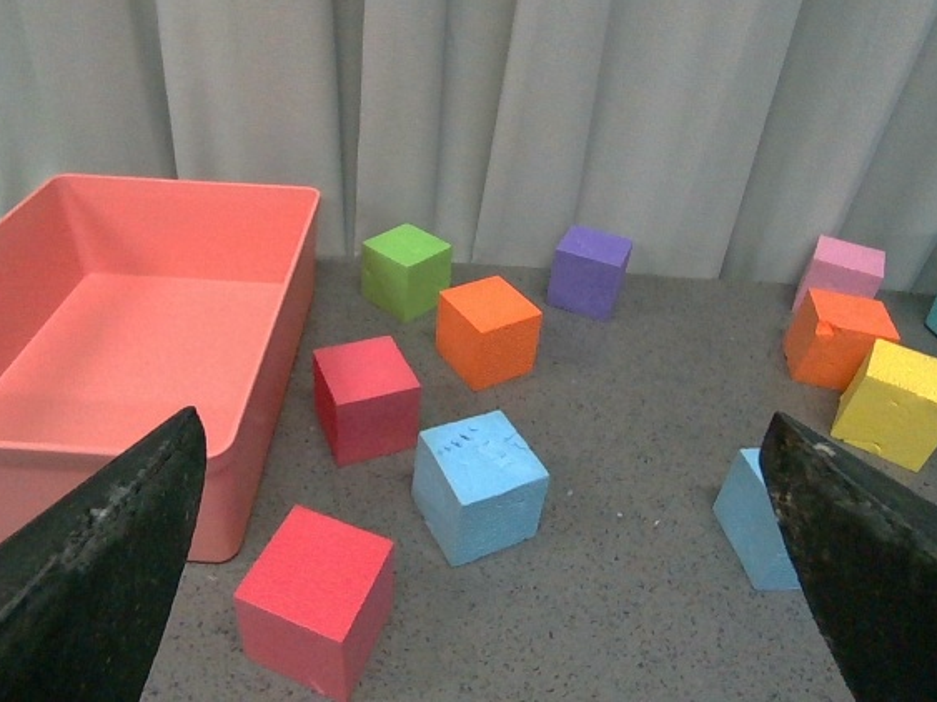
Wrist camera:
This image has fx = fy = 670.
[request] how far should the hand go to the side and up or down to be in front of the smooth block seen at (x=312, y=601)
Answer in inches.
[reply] left: 2.4 inches / down: 8.3 inches
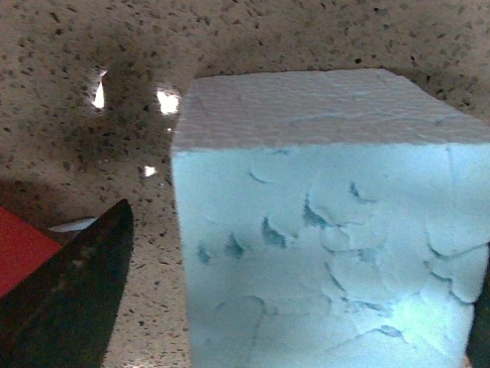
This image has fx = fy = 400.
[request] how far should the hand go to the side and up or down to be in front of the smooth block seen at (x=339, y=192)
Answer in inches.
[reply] right: 0.3 inches / up: 1.0 inches
